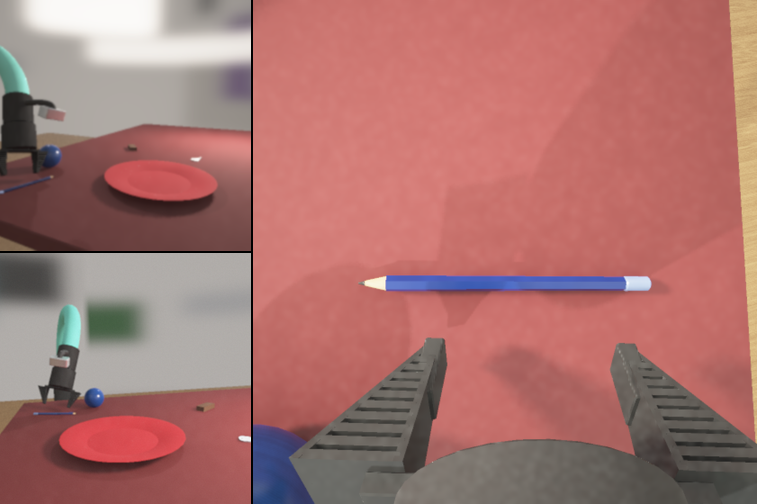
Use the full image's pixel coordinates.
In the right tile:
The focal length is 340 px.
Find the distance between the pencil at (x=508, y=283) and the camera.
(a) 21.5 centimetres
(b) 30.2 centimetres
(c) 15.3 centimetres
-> c
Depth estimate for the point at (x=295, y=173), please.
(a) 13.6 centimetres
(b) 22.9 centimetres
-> a
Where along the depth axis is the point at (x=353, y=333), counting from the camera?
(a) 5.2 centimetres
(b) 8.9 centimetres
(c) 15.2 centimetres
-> c
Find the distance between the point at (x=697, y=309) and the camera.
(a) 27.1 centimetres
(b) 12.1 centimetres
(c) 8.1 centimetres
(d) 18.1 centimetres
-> d
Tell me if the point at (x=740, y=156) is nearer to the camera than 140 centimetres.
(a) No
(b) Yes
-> b
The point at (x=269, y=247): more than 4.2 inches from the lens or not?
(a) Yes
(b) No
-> a
